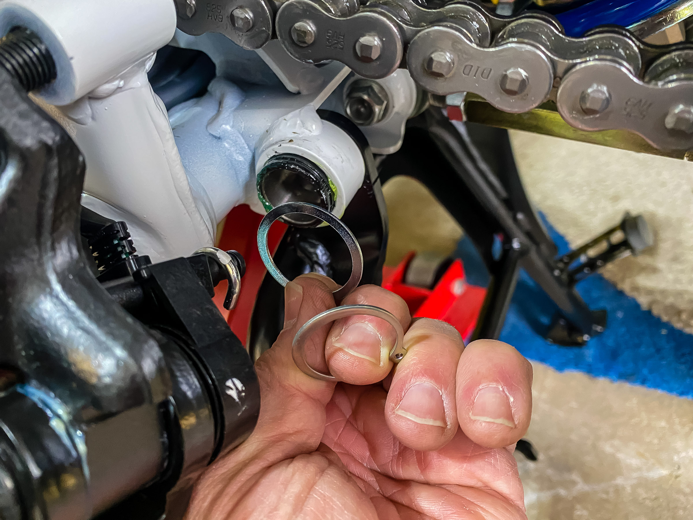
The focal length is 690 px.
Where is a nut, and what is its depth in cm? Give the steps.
Position in the image: (366, 102)
Edges: (364, 125), (367, 80)
Size in pixels = sqrt((367 - 364)**2 + (125 - 80)**2) = 45 px
Physical size ~ 1.2 cm
Distance from the camera = focal length * physical size / size in pixels = 690 * 1.2 / 45 = 18.4 cm
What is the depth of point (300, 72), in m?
0.18
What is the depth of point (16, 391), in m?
0.11
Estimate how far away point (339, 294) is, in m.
0.17
